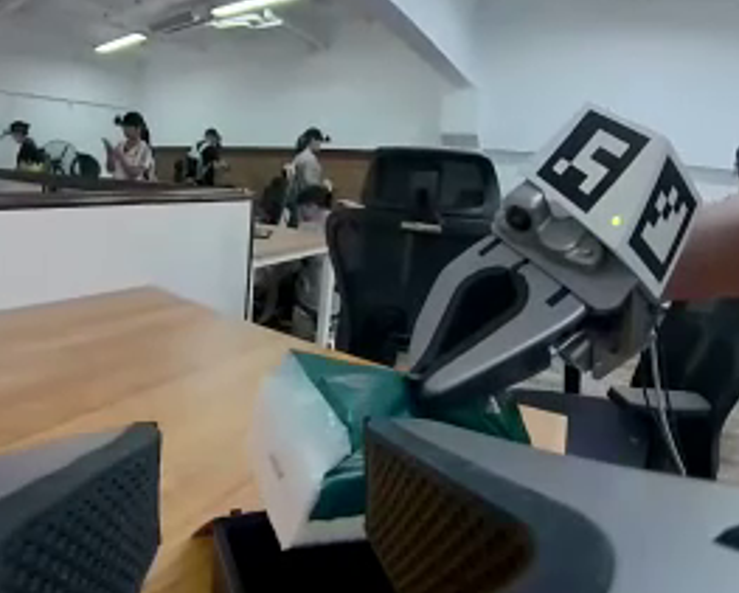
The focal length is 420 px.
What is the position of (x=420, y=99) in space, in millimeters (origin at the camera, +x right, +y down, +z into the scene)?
(633, -2133, 4425)

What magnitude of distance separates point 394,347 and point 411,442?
3.715ft

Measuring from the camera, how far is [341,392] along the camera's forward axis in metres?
0.204

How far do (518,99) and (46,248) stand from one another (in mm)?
4402

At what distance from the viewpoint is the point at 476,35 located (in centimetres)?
399.9

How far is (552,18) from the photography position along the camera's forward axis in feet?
12.269

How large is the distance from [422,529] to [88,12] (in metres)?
6.798

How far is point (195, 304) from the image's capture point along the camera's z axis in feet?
3.208

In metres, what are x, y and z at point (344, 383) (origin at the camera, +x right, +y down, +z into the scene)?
(-0.011, 0.042, 0.209)

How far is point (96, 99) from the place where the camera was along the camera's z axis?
4.864 metres

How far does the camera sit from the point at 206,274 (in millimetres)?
1284

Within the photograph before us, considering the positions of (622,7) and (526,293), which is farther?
(622,7)

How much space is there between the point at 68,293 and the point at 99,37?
19.106 feet

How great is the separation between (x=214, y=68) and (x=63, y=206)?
509.2 cm

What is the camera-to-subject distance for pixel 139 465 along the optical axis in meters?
0.086

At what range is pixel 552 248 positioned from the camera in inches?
9.51

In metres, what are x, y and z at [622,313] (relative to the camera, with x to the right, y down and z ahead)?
(0.140, 0.013, 0.234)

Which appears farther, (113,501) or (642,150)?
(642,150)

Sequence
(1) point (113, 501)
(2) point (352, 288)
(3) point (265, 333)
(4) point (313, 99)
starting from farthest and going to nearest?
(4) point (313, 99) > (2) point (352, 288) > (3) point (265, 333) > (1) point (113, 501)

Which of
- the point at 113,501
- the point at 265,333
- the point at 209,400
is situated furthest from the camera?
the point at 265,333

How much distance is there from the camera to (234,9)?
3.585 m

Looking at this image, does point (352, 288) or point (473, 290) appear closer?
point (473, 290)

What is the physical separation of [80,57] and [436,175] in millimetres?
6498
